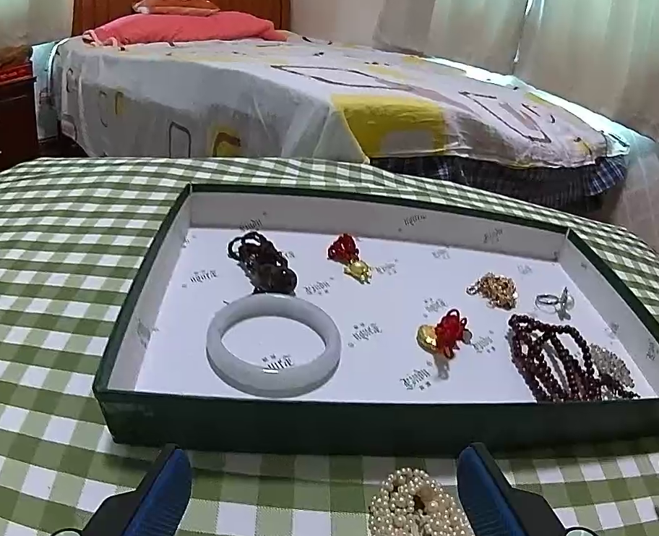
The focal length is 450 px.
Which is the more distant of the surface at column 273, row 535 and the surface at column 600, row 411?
The surface at column 600, row 411.
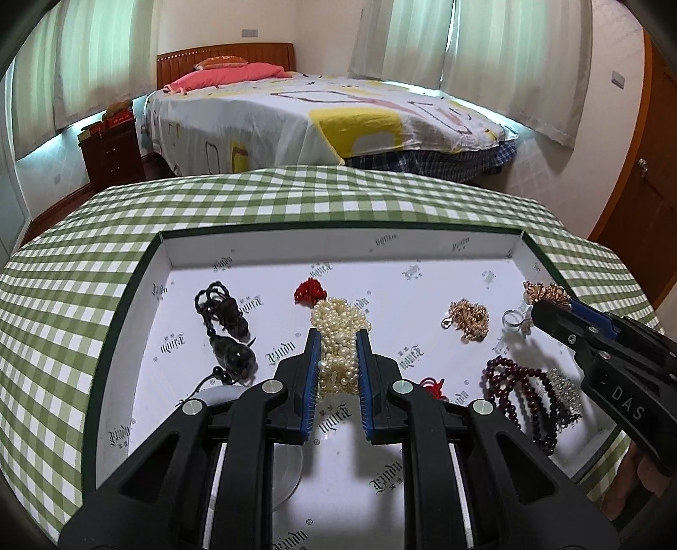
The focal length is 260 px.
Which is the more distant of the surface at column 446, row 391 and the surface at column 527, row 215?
The surface at column 527, row 215.
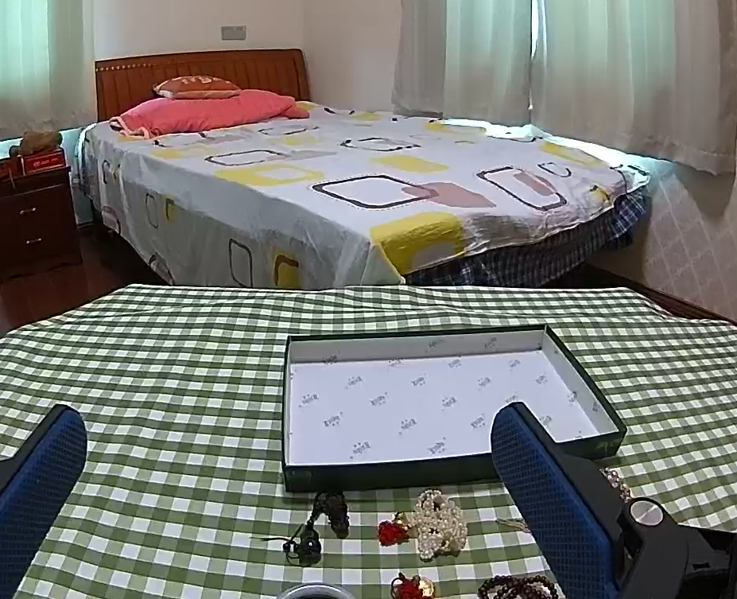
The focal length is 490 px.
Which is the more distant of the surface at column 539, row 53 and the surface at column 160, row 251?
The surface at column 539, row 53.
